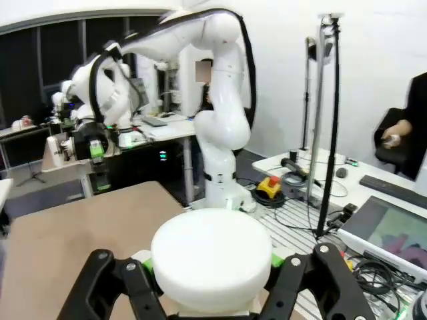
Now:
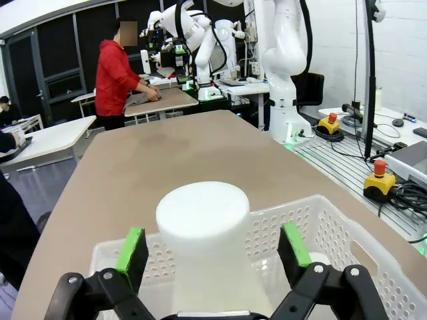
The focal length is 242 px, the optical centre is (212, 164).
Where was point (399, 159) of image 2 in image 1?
[353, 233]
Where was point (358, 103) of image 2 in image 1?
[295, 153]
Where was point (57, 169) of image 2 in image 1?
out of view
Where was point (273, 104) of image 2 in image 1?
[209, 178]
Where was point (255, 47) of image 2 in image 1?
[176, 75]
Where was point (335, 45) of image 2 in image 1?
[262, 74]
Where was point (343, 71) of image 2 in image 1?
[270, 100]
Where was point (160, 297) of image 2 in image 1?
out of view
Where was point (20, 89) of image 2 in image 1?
out of view
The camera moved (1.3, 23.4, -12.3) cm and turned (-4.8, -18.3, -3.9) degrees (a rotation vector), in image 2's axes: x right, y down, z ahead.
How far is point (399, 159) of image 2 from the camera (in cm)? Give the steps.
In image 1: (353, 233)
Lens distortion: too large to triangulate
Depth by eye: about 65.4 cm
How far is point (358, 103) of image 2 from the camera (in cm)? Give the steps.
In image 1: (295, 153)
Lens distortion: too large to triangulate
Depth by eye: about 117.1 cm
